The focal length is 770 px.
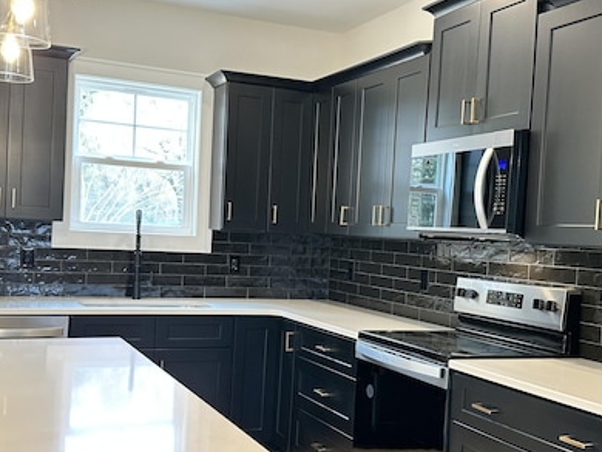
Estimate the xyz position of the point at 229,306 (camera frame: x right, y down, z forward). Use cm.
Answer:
(-42, 48, 453)

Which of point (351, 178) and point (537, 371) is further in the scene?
point (351, 178)

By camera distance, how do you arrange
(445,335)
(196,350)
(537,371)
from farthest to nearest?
(196,350), (445,335), (537,371)

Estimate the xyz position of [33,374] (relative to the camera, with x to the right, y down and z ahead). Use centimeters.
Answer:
(-79, 44, 224)

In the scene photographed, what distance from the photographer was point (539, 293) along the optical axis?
3173mm

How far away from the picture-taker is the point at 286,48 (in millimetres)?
5207

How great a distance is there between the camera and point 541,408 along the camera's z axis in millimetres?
2436

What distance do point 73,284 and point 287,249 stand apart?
4.68ft

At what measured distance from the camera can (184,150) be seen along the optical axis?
16.4 feet

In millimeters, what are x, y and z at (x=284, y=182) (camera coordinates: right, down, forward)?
(-101, -270, 4822)

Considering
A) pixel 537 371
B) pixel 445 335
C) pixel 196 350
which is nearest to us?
pixel 537 371

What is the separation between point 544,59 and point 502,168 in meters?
0.44

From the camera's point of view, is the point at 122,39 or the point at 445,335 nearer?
the point at 445,335

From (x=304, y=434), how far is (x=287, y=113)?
1.98 meters

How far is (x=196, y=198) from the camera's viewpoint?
496cm

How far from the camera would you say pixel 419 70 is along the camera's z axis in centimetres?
383

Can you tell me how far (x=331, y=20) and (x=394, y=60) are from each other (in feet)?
3.57

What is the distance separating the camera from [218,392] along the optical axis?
14.3ft

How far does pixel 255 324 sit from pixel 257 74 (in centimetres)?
162

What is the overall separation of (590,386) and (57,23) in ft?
12.0

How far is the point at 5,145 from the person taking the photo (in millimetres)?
4176

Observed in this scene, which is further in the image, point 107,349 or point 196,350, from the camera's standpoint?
point 196,350

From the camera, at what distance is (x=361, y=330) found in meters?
3.59
